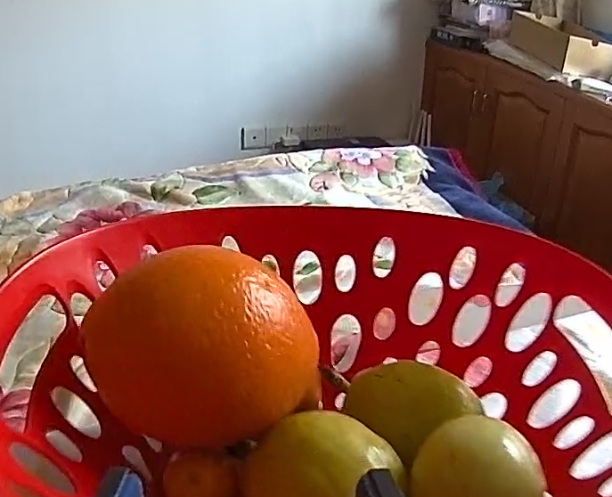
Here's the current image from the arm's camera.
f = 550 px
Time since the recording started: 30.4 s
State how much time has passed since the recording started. 30.4 s have passed since the recording started.
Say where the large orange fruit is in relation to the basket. The large orange fruit is in the red basket.
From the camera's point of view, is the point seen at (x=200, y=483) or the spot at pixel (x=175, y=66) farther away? The spot at pixel (x=175, y=66)
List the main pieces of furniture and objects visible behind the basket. Floral bedding, wooden cabinet, open cardboard box, wall sockets
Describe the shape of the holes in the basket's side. Oval
